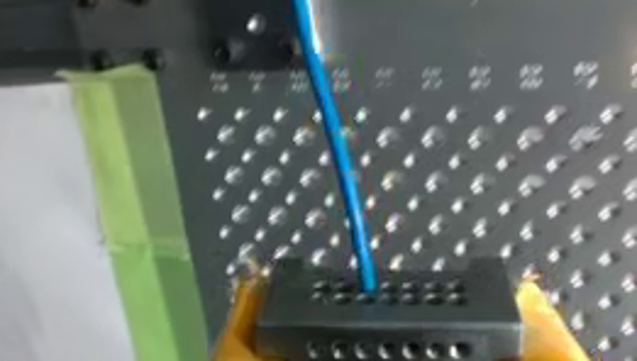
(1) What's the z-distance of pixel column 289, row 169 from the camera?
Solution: 338 millimetres.
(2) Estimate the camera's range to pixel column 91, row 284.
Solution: 419 millimetres.
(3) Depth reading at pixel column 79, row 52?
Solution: 373 millimetres.
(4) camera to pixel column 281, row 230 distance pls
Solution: 351 millimetres.
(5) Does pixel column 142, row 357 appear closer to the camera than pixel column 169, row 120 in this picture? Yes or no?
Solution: No.
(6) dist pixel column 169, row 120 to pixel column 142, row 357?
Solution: 146 millimetres.
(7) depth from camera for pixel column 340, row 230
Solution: 338 millimetres.
